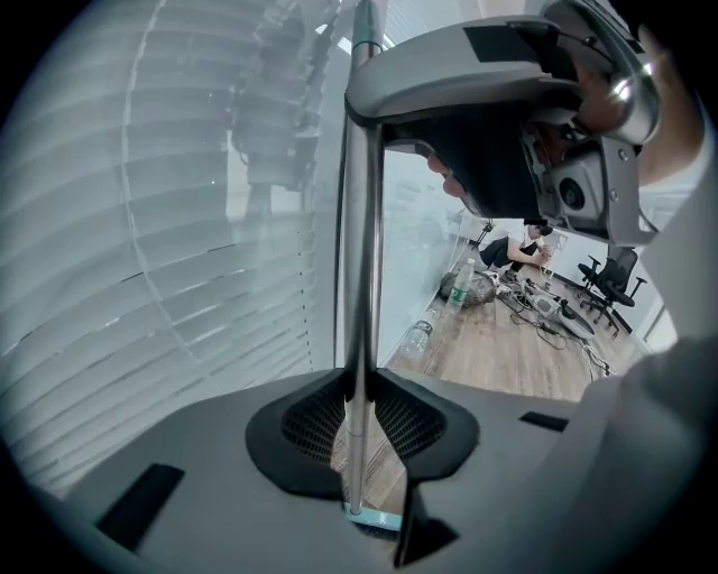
Which is farther out, point (460, 378) or point (463, 320)? -> point (463, 320)
Check if point (514, 293) is closer to camera than point (402, 326). True or false? -> false
Determine whether point (503, 335) is positioned at a distance of less than 10 inches from the camera. True or false? -> false
Guess how far point (465, 353) is from the lens. I need it in inches. -> 26.6 inches
